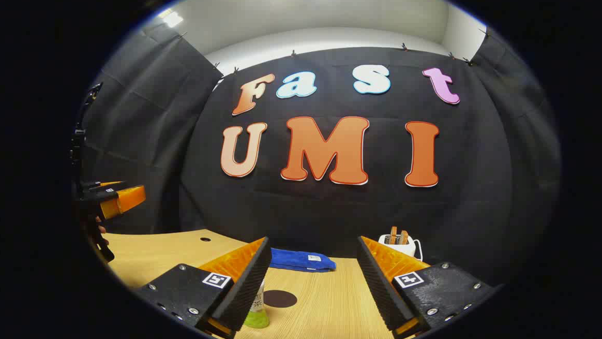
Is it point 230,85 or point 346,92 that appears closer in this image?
point 346,92

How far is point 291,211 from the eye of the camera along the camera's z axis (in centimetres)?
66.1

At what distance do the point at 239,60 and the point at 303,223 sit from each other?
1.742 metres

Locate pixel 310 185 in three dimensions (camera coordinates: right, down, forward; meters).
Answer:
(0.035, 0.069, 0.649)

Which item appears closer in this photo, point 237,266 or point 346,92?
point 237,266

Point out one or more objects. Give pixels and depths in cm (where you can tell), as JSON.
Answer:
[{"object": "white toaster", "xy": [399, 242]}, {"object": "water bottle", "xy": [257, 308]}, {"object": "dark round coaster", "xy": [280, 298]}, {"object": "folded blue cloth", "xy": [301, 261], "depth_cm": 53.6}]

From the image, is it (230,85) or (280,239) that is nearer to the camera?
(280,239)

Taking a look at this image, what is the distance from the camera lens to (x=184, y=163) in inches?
37.39

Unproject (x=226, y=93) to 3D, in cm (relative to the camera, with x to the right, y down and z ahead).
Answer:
(-54.9, -61.4, 99.9)

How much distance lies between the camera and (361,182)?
580mm

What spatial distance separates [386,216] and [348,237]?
176mm

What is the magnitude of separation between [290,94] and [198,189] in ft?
2.686

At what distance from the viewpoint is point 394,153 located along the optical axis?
551mm

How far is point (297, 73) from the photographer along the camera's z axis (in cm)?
81.2

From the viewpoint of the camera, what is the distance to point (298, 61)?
0.847 m

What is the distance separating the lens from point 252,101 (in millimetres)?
873

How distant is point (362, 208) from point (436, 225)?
0.336 metres

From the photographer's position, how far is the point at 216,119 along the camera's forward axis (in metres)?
0.951
